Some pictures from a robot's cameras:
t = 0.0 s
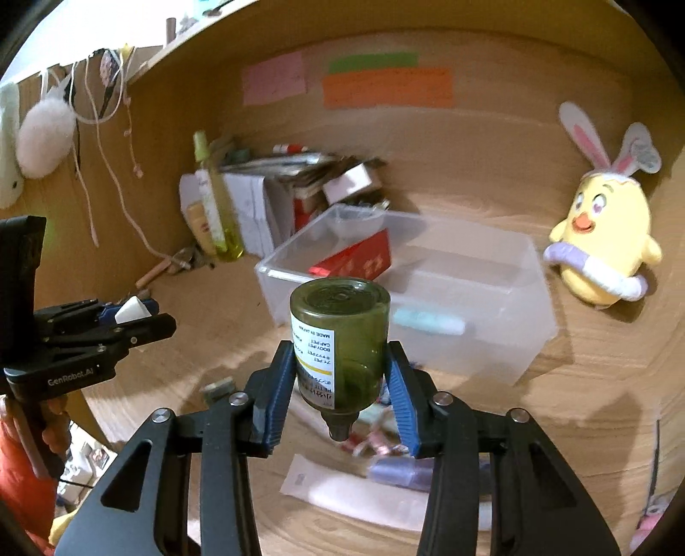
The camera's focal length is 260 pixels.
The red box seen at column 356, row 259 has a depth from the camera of 0.28m.
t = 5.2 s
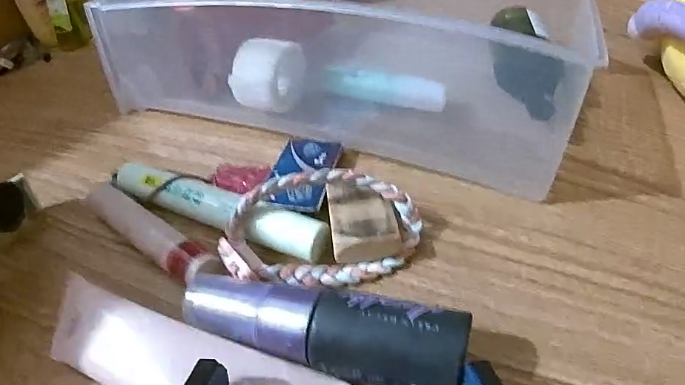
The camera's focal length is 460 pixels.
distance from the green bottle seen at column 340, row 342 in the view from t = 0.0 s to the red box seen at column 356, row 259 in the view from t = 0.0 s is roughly 0.20m
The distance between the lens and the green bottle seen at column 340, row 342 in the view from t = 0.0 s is 0.09m.
